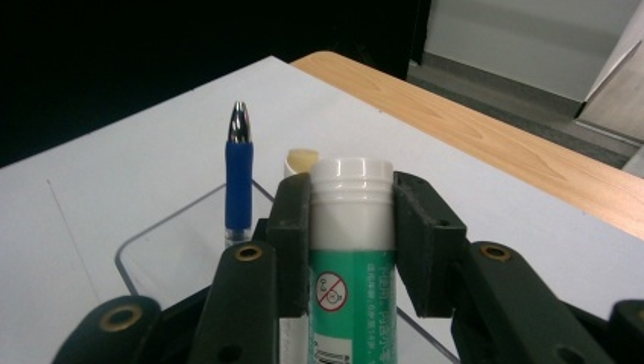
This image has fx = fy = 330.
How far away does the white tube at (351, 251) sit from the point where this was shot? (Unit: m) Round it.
The white tube at (351, 251) sits about 0.09 m away.

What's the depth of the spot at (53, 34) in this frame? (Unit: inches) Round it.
17 in.

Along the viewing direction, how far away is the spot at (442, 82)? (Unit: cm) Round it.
Depth: 166 cm.

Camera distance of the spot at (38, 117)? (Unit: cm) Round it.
That's 45 cm.

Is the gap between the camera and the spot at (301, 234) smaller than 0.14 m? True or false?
True.

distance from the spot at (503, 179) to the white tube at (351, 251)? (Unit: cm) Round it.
I'd say 24 cm.

